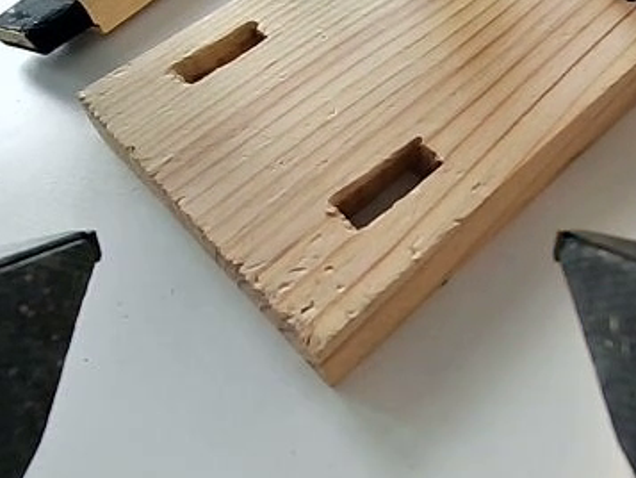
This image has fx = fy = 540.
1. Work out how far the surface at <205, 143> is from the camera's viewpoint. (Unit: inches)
Around 6.9 in.
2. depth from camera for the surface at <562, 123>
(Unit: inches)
It's roughly 6.2 in from the lens.
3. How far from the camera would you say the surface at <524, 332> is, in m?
0.151 m, roughly.
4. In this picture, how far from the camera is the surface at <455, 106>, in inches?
About 6.6 in from the camera.
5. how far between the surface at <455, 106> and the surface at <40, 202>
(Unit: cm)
~15.0 cm
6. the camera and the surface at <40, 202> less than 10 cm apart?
No
